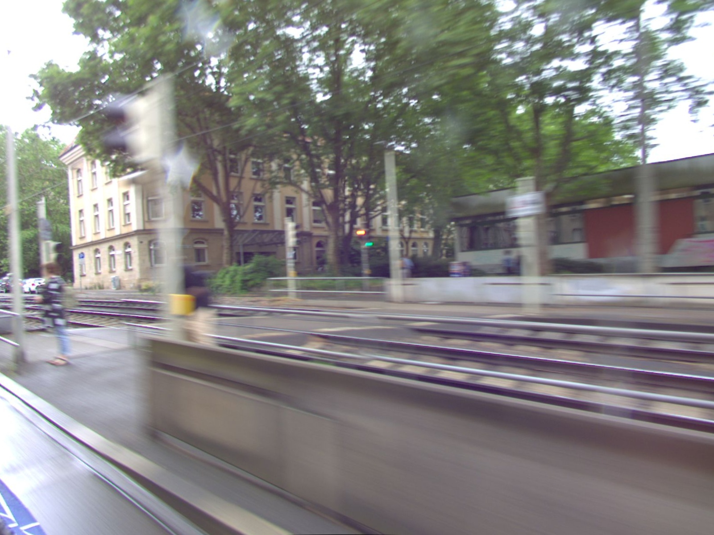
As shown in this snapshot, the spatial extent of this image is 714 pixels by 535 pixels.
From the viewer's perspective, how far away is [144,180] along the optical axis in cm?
2983

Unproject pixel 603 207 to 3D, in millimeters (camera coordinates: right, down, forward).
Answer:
(14599, -3454, 26740)

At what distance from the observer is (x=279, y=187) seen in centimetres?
2293

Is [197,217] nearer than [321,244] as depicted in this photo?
Yes

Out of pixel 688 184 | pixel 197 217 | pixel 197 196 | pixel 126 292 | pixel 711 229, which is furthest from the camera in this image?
pixel 197 217

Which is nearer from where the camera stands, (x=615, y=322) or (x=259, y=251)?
(x=615, y=322)

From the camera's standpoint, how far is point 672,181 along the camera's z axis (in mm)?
20944

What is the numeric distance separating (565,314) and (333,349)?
6.67 m

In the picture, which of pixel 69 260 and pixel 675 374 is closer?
pixel 675 374

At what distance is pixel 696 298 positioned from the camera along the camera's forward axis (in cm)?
1018

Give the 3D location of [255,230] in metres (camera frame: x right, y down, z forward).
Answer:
(-9.70, -3.41, 42.07)

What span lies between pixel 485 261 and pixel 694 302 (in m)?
17.6

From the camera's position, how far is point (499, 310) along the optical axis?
12.9 m

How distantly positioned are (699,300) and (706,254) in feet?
38.5

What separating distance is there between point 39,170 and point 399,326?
66.1m

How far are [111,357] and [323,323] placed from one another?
5.74 metres

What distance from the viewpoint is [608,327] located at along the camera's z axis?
9446 mm

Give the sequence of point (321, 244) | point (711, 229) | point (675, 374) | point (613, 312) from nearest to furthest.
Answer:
point (675, 374) < point (613, 312) < point (711, 229) < point (321, 244)

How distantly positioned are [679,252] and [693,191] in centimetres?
493

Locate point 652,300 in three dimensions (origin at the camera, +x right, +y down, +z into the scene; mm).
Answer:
(6961, 767, 10680)

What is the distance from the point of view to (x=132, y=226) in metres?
36.6

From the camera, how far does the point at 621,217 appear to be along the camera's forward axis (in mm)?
22815

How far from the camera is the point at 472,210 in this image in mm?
27525
